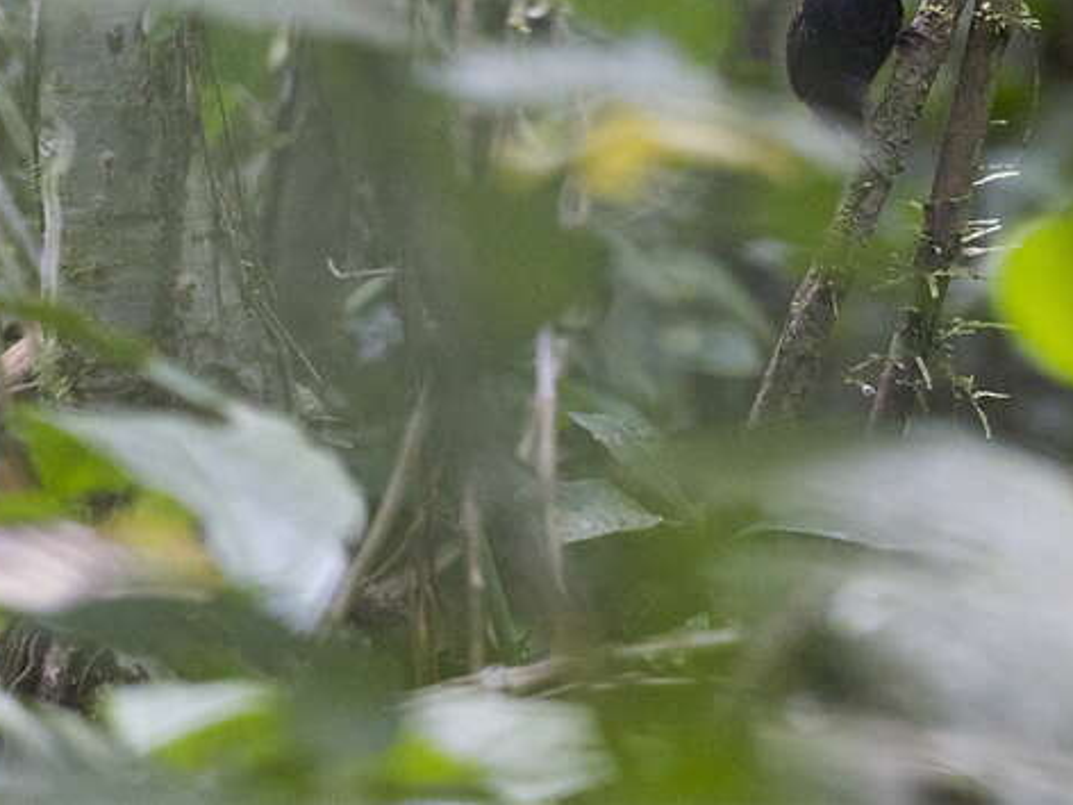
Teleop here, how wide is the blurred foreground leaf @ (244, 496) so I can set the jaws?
7.1 centimeters
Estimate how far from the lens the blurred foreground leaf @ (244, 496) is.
130.8 centimeters
